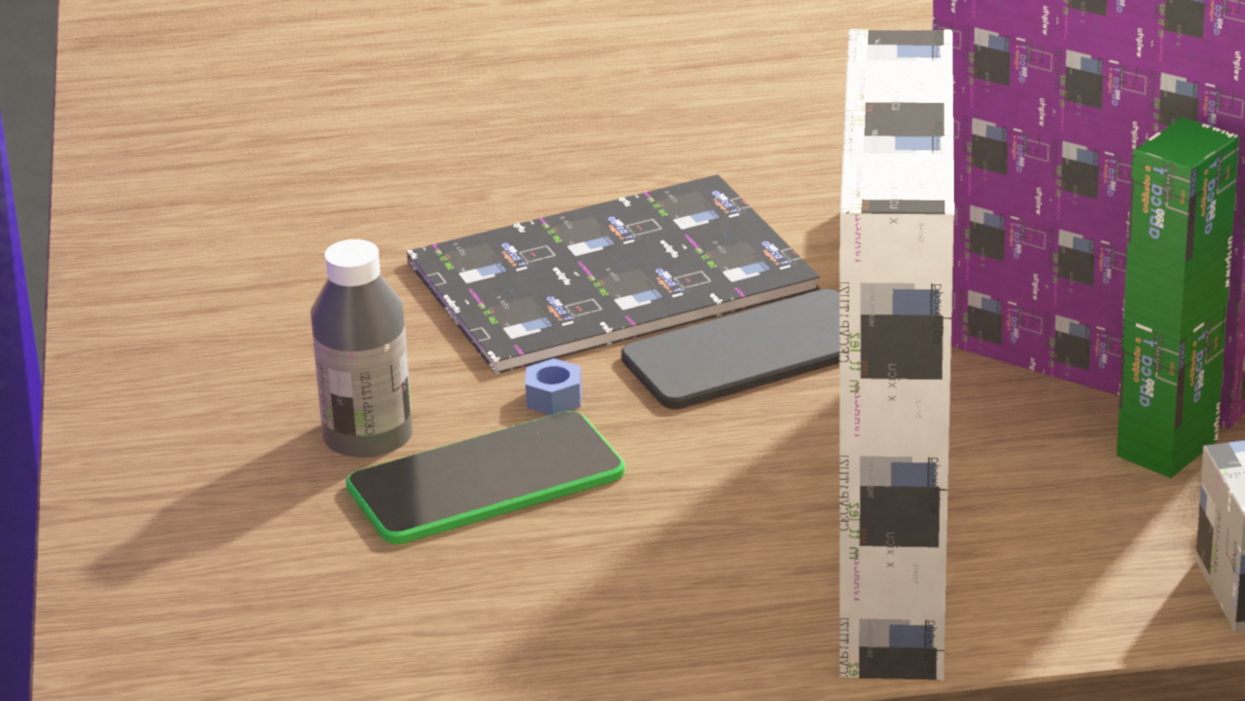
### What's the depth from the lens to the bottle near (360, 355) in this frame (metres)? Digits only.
1.88

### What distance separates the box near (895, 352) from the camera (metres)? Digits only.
1.61

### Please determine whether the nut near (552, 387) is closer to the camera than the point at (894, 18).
Yep.

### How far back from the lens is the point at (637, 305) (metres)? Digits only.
2.03

